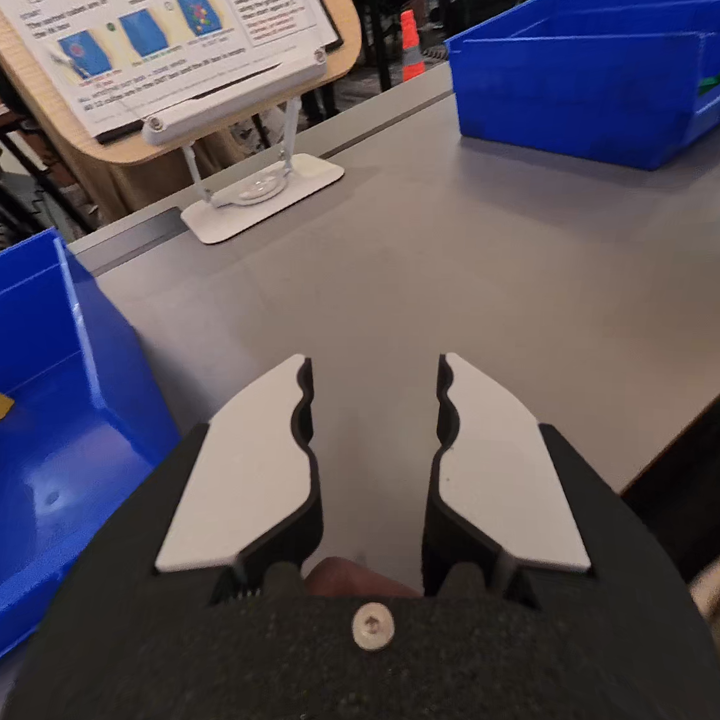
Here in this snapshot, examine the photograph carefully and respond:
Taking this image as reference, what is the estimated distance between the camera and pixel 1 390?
0.362m

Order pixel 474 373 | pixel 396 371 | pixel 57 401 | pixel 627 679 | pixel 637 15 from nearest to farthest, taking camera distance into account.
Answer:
pixel 627 679, pixel 474 373, pixel 396 371, pixel 57 401, pixel 637 15

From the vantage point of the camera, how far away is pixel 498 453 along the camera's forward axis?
0.079 metres

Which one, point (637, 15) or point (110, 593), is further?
point (637, 15)

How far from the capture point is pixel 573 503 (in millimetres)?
67

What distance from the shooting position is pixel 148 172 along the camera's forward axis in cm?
157.0

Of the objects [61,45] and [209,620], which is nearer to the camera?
[209,620]

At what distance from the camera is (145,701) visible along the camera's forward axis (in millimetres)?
41

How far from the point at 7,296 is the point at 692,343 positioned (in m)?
0.539

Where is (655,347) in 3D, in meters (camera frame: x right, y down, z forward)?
(0.190, -0.007, 0.214)

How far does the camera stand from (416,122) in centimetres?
59.3

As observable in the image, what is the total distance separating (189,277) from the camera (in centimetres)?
43.8

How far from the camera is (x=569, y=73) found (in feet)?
1.138

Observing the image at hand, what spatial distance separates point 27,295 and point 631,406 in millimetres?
492

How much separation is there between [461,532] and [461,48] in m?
0.545

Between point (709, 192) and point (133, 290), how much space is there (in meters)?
0.601

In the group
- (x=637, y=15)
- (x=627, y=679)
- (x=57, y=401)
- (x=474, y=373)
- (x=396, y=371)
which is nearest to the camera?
(x=627, y=679)

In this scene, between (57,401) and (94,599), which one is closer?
(94,599)

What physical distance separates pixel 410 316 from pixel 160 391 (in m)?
0.224

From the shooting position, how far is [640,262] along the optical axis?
265 millimetres

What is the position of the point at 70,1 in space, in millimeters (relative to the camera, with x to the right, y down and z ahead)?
(-253, -314, 349)

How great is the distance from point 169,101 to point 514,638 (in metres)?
0.489

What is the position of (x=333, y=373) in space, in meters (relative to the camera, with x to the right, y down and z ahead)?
(-0.019, 0.012, 0.273)
